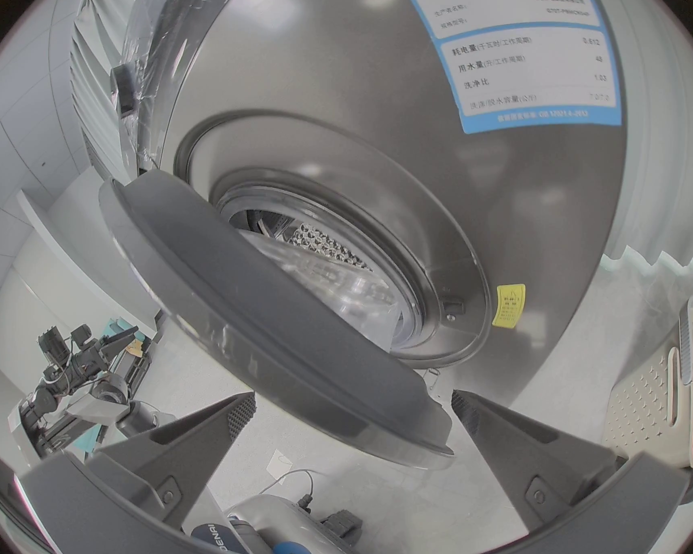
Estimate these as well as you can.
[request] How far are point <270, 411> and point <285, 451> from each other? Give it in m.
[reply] 0.188
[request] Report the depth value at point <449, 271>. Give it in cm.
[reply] 14.0
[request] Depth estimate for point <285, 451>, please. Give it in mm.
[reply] 571
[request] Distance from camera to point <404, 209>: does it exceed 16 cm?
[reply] no
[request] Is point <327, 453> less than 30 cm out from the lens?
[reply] no
